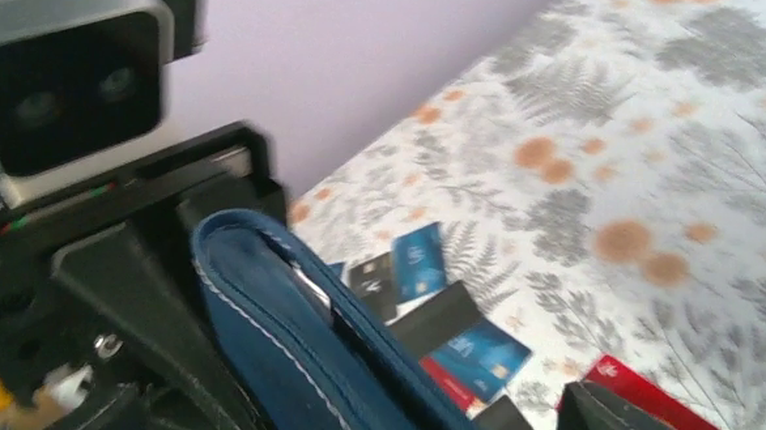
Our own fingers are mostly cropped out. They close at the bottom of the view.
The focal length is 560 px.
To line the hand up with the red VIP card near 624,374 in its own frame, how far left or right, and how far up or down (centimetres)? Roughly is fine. The gripper should go 18 centimetres right and 18 centimetres down.
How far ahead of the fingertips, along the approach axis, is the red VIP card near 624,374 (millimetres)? Still 224 millimetres.
